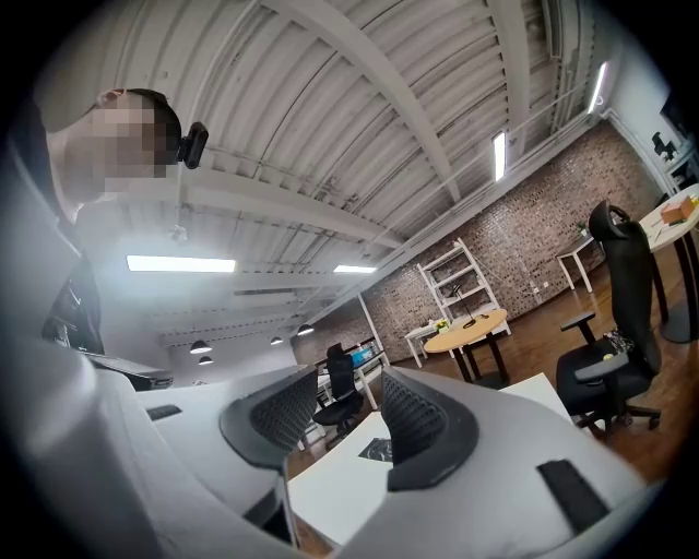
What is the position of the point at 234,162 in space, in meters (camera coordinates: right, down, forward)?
(-1.137, -1.150, 1.178)

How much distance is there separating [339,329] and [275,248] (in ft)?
12.527

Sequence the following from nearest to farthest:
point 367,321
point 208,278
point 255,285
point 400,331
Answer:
point 208,278, point 255,285, point 400,331, point 367,321

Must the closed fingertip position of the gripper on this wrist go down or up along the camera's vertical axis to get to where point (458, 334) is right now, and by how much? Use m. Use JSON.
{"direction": "down", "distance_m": 0.529}

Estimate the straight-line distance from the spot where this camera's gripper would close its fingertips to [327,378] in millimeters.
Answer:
2708

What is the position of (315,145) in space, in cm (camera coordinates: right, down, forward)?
(-38.6, -141.4, 141.0)

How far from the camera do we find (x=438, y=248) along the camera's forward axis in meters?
3.565

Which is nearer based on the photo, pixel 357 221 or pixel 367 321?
pixel 357 221

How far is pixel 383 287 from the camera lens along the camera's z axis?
14.803 feet

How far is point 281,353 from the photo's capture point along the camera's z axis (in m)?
5.959

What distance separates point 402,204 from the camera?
2.843 metres

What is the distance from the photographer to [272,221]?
204.9cm

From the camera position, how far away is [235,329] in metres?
4.966

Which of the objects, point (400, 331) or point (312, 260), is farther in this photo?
point (400, 331)

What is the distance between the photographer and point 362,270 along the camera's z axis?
3360mm

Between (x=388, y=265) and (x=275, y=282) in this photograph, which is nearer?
(x=275, y=282)

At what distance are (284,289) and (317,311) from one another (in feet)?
8.196

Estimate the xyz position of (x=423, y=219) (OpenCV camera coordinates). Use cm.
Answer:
(169.2, -145.5, 360.4)

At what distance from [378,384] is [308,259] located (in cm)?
308.4

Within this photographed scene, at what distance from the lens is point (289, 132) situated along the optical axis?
1190 millimetres

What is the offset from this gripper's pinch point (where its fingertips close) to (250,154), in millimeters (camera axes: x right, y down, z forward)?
(-979, -1286, 1106)

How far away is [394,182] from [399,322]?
3.301m

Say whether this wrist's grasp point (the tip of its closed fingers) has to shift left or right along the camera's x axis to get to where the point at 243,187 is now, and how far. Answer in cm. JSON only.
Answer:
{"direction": "left", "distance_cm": 103.0}

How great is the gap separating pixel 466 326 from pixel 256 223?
2909 millimetres

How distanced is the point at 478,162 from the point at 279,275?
14.645ft

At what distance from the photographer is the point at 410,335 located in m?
3.313

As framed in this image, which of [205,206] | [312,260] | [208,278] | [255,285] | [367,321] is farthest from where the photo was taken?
[367,321]
